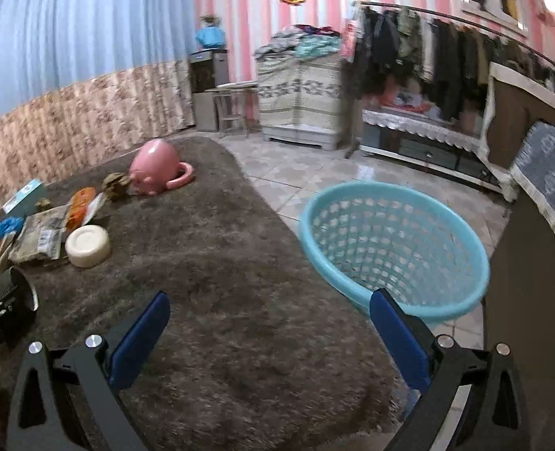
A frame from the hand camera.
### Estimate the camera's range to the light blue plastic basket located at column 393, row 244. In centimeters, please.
39.3 centimeters.

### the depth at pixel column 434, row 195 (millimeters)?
1377 millimeters.

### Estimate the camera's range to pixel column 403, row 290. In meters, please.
0.399 meters.

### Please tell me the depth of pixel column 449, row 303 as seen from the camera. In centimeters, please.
25.6 centimeters.

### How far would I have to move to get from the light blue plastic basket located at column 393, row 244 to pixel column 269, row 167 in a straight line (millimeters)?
1395 millimeters.

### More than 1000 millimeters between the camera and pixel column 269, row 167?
Yes.

